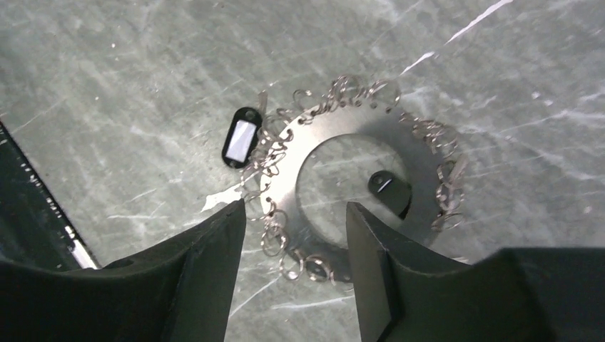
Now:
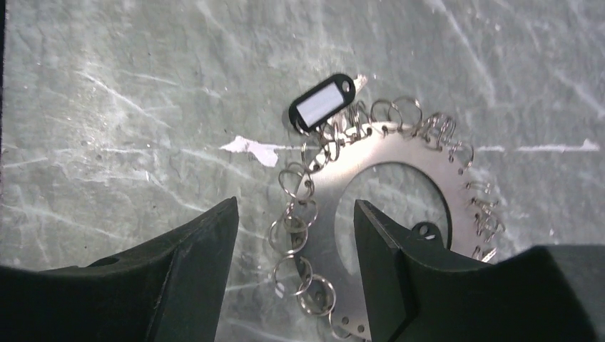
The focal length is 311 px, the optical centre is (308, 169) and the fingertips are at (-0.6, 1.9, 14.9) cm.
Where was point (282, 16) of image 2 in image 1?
[181, 95]
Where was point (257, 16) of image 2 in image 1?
[167, 109]
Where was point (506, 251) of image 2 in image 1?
[483, 145]
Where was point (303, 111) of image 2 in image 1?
[232, 153]
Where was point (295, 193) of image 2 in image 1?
[263, 210]
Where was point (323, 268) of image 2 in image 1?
[311, 250]
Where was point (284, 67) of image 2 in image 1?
[204, 130]
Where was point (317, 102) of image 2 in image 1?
[237, 140]
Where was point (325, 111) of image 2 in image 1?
[248, 142]
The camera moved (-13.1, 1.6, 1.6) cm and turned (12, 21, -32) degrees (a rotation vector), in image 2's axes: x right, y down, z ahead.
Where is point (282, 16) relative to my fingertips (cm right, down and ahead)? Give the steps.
Same point in image 1: (181, 95)
Lens distortion: small
With the camera's turn undone = (181, 95) rotated by (-12, -21, 32) degrees = (93, 52)
Parallax in x = 93 - 282 = -189 px
Pixels from centre = 93 - 308 = -215 px
Depth = (focal length × move right - pixels from centre × move ahead) / parallax = (311 × (-13.1) - (-215) × 1.6) / (-189) = (-4074.1 - (-344)) / (-189) = -3730.1 / (-189) = 19.7 cm
Right of the camera = (x - centre x) × depth / focal length = (282 - 308) × 19.7 / 311 = -1.6 cm
Down from the camera = (y - centre y) × depth / focal length = (16 - 169) × 19.7 / 311 = -9.7 cm
Offset = (right, down, depth) - fingertips = (-1.6, -9.7, 19.7) - (-0.6, 1.9, 14.9) = (-1.0, -11.6, 4.8) cm
Would the fingertips close on that exact spot? no
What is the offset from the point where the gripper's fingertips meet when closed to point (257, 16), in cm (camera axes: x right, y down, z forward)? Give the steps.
Same point in image 1: (167, 109)
Lens distortion: small
With the camera's turn undone = (167, 109) rotated by (-12, -21, 32) degrees = (65, 53)
Parallax in x = 65 - 257 = -192 px
Pixels from centre = 65 - 308 = -243 px
Depth = (focal length × move right - pixels from centre × move ahead) / parallax = (311 × (-13.1) - (-243) × 1.6) / (-192) = (-4074.1 - (-388.8)) / (-192) = -3685.3 / (-192) = 19.2 cm
Right of the camera ≈ -3.2 cm
Down from the camera ≈ -9.6 cm
Offset = (right, down, depth) - fingertips = (-3.2, -9.6, 19.2) - (-0.6, 1.9, 14.9) = (-2.6, -11.5, 4.3) cm
Would the fingertips close on that exact spot? no
